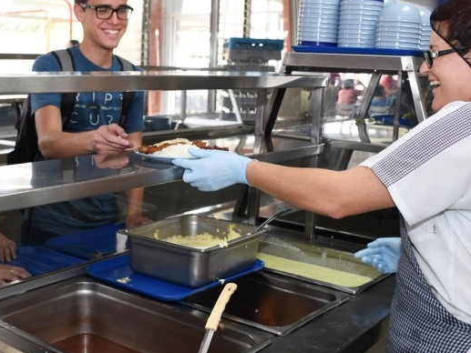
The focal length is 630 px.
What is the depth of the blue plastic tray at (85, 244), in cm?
196.5
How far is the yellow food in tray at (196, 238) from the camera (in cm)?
184.7
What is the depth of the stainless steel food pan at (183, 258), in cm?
166.8
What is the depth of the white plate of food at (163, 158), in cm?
163.9
